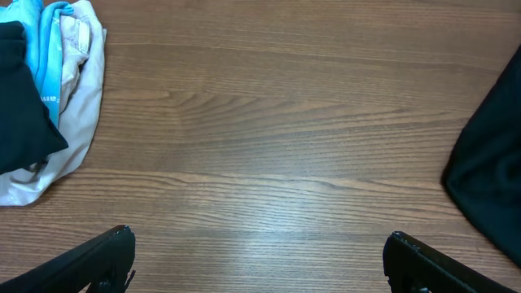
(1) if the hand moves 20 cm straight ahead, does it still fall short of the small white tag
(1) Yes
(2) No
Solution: (1)
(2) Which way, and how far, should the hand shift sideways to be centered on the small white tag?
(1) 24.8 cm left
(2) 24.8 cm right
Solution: (1)
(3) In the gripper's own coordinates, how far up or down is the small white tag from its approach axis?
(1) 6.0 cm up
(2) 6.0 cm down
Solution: (1)
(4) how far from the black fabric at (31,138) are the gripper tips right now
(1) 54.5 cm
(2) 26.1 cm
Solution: (2)
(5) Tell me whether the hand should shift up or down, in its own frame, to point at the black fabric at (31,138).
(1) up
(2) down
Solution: (2)
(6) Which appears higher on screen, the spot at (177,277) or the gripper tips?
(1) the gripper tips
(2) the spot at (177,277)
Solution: (1)
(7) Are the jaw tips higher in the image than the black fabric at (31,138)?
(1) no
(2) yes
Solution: (1)
